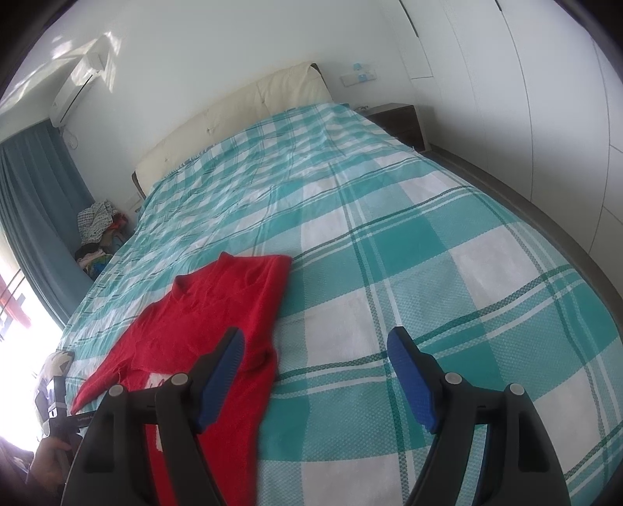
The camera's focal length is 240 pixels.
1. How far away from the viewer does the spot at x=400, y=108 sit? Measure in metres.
1.178 metres
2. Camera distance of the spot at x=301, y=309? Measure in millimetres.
281 millimetres
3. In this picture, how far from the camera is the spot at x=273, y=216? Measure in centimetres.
48.9 centimetres
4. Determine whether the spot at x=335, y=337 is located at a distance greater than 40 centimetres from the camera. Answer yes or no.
no
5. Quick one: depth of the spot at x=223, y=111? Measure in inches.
50.5 inches
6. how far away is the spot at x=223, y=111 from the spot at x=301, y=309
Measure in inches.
63.2 inches
